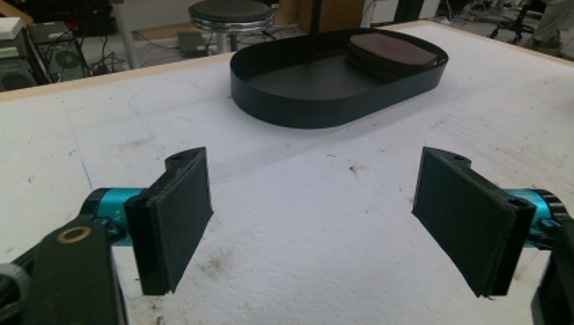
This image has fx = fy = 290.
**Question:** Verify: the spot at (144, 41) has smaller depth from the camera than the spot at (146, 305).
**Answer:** no

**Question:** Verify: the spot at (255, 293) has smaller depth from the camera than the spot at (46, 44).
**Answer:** yes

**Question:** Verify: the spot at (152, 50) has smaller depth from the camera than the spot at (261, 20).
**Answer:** no

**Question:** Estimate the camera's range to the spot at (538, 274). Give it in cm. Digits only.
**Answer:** 17.2

